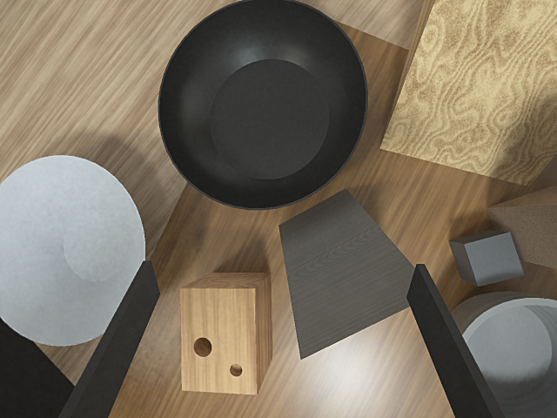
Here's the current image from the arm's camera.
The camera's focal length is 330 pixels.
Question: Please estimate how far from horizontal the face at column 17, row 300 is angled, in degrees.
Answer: ~48 degrees

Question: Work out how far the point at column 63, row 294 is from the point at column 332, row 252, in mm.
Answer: ~259 millimeters

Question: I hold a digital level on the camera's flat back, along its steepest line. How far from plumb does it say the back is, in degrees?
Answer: ~81 degrees

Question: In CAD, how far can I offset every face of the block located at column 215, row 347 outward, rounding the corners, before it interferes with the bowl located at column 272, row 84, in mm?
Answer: ~56 millimeters

